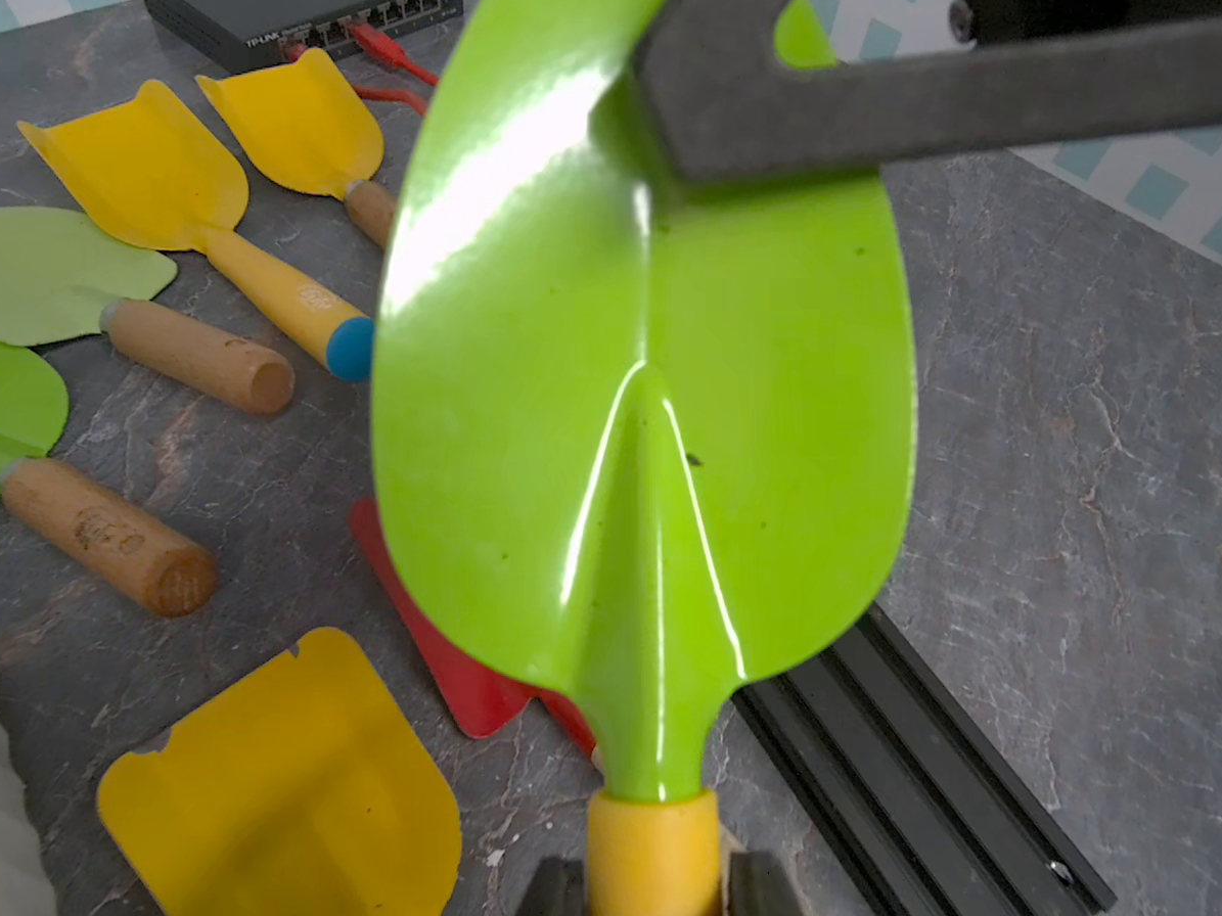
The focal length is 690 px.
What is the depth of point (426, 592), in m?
0.083
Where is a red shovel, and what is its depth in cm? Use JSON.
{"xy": [487, 699], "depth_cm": 22.4}
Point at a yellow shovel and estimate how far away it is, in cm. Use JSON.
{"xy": [288, 827], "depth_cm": 18.9}
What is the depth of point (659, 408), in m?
0.092
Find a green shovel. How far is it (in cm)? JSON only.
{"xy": [643, 346], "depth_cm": 9.2}
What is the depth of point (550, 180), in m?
0.083
